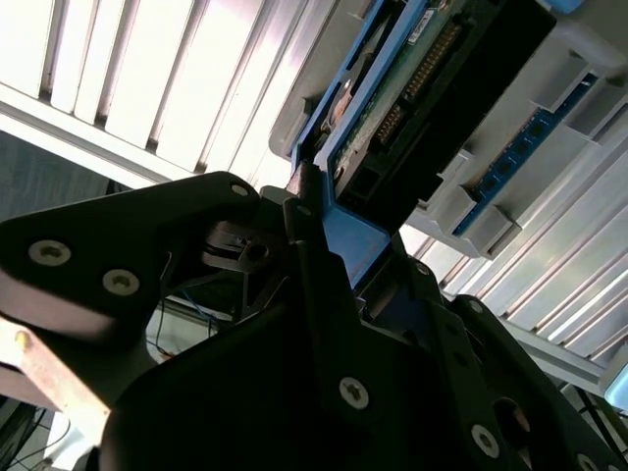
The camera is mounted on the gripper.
Prompt: From this vantage point, how far off is the spot at pixel (24, 180) (cm)? Format: JSON
Response: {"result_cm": 120.9}

Prompt: Which is the far one, the spot at pixel (566, 278) or the spot at pixel (115, 315)? Format: JSON
Response: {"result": "spot at pixel (566, 278)"}

Prompt: depth from camera for the spot at pixel (326, 407)
[cm] Format: JSON
Response: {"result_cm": 6.2}

Prompt: From the camera's point of view, is the spot at pixel (444, 378) or the spot at pixel (15, 88) farther away? Format: JSON
Response: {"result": "spot at pixel (15, 88)"}

Prompt: Does the spot at pixel (597, 87) lie beyond 53 cm of the camera? Format: JSON
Response: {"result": false}

Prompt: Judging from the image, how far is the spot at pixel (444, 378) from the spot at pixel (24, 180) (cm)? Format: JSON
Response: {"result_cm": 147.9}

